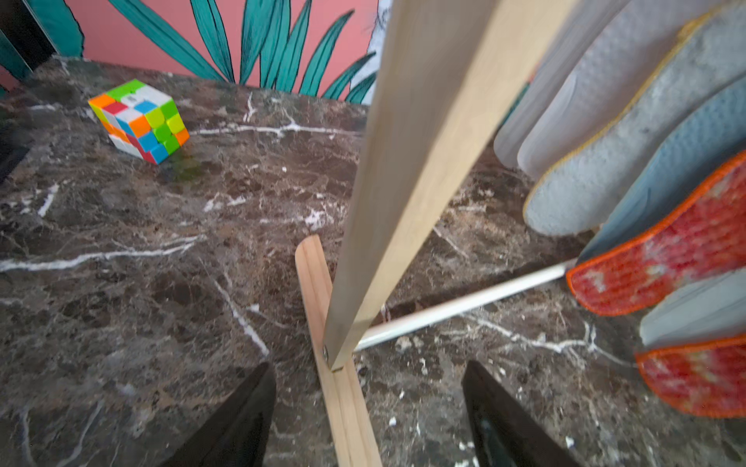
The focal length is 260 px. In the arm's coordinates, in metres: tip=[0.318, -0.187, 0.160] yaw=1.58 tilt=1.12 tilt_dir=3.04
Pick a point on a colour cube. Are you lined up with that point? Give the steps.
Colour cube: pixel (139, 120)
Going straight down, the gripper lands at: (328, 406)
Gap right in the picture ~ -0.221 m
Gap up in the picture ~ 0.232 m
Picture right, in the arm's axes = (cos(yaw), sin(yaw)) = (cos(1.58), sin(1.58)) = (-0.009, 1.000)
Picture up, in the arm's axes = (-sin(yaw), cos(yaw)) = (-1.000, -0.009)
Move = gap right * picture right + gap up * picture up = -0.221 * (-0.009, 1.000) + 0.232 * (-1.000, -0.009) = (-0.230, -0.223) m
Target = tip + move = (0.318, -0.187) + (-0.230, -0.223) = (0.088, -0.410) m
Distance to move = sqrt((-0.230)**2 + (-0.223)**2) = 0.320 m
Lined up (within 0.02 m)? 0.320 >= 0.02, so no
